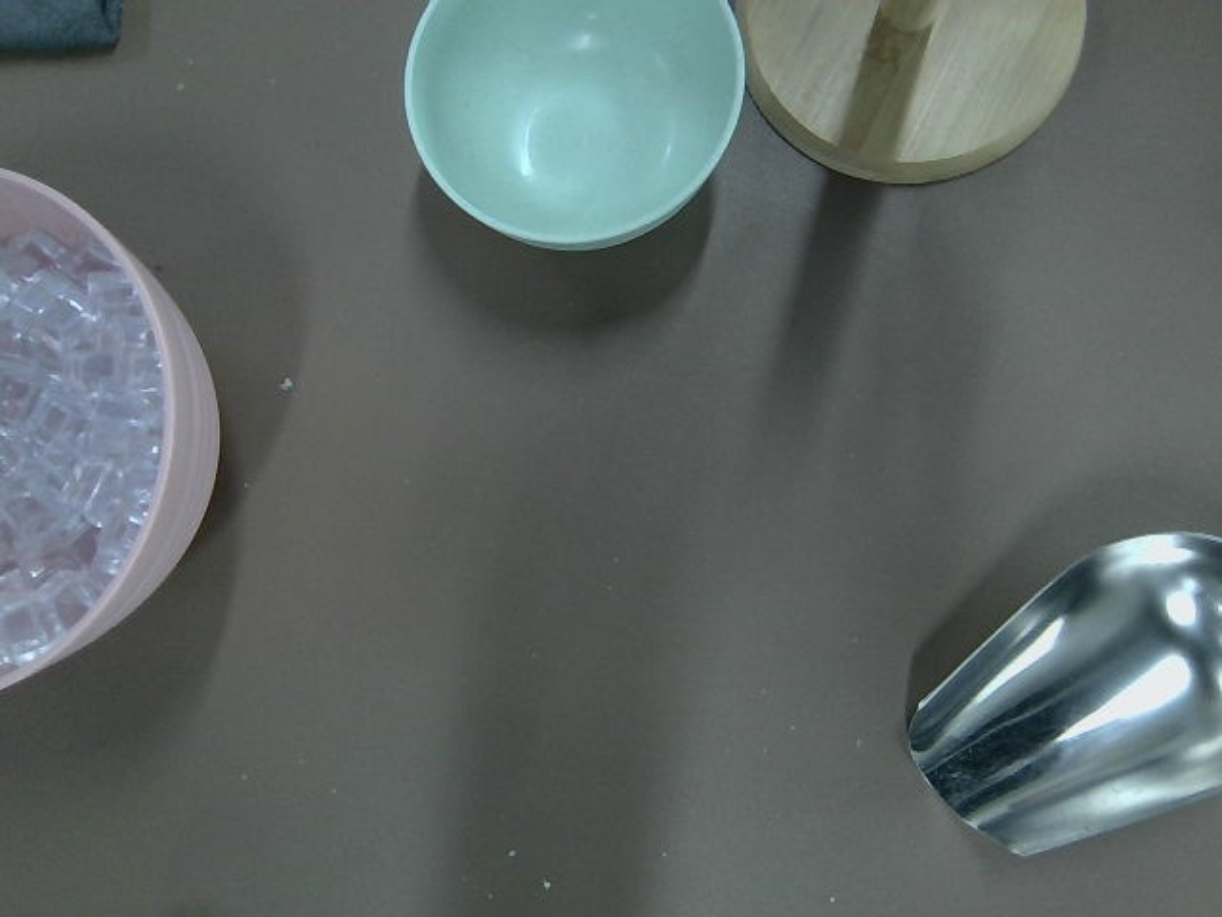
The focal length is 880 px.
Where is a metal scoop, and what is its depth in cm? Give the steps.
Position in the image: (1075, 730)
Edge pixels: (1046, 586), (1125, 824)
Apparent span = √((1125 - 1046)² + (824 - 586)²) = 251 px
Actual span ≈ 9.8 cm
Distance from the camera = focal length × actual span / apparent span = 880 × 9.8 / 251 = 34.4 cm
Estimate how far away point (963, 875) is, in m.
0.358
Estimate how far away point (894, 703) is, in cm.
36.7
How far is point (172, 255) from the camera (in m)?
0.416
